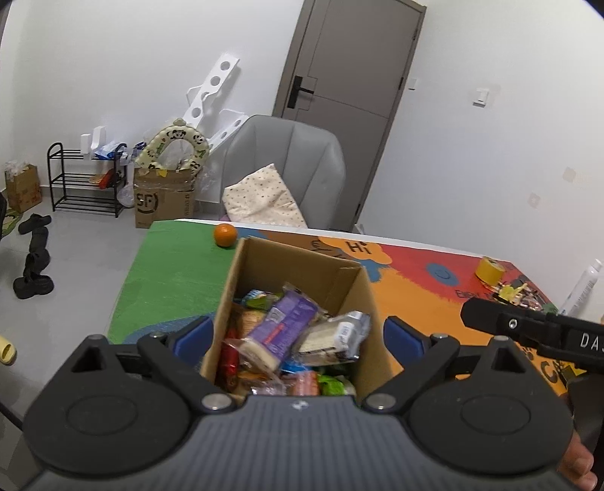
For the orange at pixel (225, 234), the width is 4 cm.
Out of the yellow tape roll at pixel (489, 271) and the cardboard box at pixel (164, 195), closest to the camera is the yellow tape roll.
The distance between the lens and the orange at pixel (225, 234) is 48 cm.
